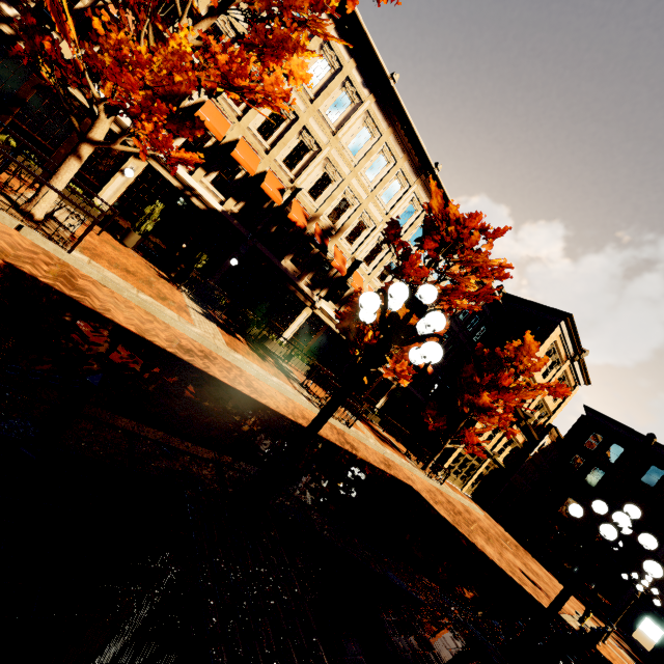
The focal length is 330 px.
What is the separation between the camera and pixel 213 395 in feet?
23.0

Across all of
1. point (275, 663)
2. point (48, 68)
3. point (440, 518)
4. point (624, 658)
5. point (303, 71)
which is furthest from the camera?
point (624, 658)

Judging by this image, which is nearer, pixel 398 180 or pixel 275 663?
pixel 275 663

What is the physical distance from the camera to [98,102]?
280 inches

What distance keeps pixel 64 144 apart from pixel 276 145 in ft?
25.2

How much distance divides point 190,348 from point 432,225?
1086 centimetres

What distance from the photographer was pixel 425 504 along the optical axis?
523 inches

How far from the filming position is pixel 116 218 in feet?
42.7

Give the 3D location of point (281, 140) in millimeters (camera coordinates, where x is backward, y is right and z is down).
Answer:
(-14641, -2219, -8441)

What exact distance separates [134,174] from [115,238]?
2671 millimetres

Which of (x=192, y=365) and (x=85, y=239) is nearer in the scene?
(x=192, y=365)

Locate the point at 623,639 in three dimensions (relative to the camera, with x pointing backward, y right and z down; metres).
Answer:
(-22.56, 19.78, 20.91)

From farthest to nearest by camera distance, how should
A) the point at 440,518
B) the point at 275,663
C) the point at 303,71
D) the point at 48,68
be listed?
the point at 440,518 > the point at 303,71 > the point at 48,68 > the point at 275,663

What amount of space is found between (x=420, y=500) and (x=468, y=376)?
9.46 metres

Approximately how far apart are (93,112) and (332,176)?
10709mm

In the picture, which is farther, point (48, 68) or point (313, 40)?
point (313, 40)

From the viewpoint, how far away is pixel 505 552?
699 inches

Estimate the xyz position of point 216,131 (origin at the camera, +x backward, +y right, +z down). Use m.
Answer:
(-12.64, -4.40, -7.64)

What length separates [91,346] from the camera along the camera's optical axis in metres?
5.19

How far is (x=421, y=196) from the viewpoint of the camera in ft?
63.4

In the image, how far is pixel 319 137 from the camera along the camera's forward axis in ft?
50.3

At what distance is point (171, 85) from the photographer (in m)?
7.18

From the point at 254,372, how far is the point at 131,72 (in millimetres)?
7852
